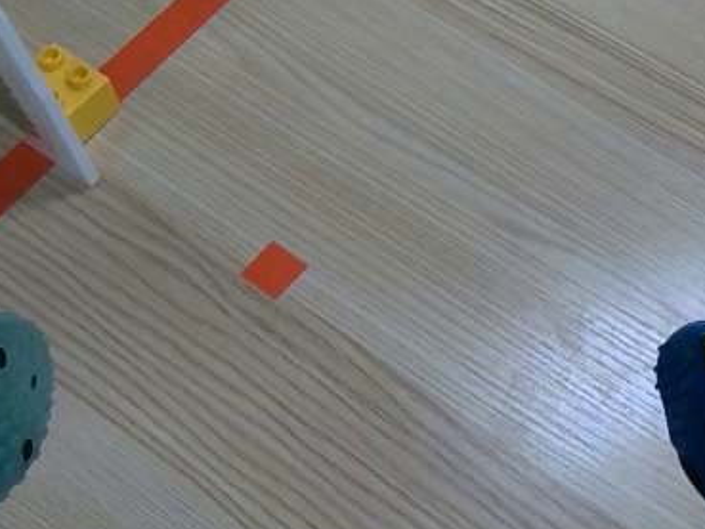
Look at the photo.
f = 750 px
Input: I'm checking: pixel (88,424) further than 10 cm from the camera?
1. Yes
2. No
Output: 1
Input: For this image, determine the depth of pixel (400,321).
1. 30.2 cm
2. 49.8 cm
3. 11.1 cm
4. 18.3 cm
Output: 1
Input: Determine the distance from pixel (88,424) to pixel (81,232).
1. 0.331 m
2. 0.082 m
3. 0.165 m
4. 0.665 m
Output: 2
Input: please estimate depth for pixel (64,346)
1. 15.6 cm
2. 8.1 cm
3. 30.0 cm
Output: 3
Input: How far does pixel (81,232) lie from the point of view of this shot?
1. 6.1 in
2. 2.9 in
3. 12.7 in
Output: 3
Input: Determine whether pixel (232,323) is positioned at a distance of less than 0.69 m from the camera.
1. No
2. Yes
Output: 2
